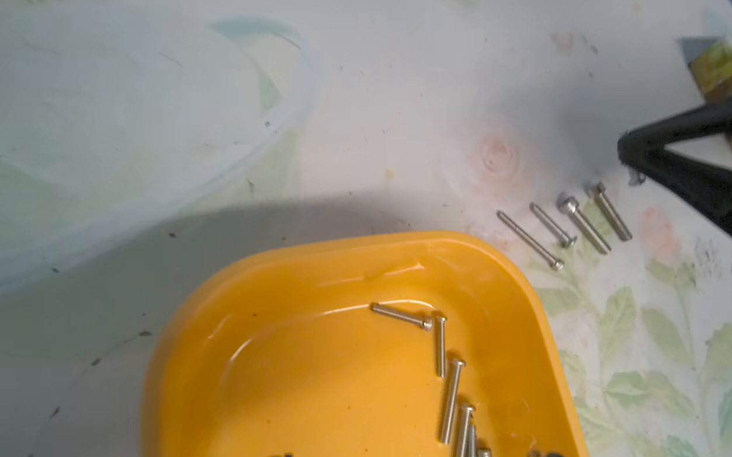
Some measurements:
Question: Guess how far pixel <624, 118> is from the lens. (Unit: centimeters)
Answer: ~33.6 centimeters.

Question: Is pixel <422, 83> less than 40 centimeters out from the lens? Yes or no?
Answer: Yes.

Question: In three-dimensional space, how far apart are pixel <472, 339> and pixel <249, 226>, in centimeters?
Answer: ~14.3 centimeters.

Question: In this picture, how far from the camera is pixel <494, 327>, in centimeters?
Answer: ~20.9 centimeters.

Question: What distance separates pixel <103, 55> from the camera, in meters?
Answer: ~0.244 meters.

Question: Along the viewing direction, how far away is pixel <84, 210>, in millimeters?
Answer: ~214 millimeters.

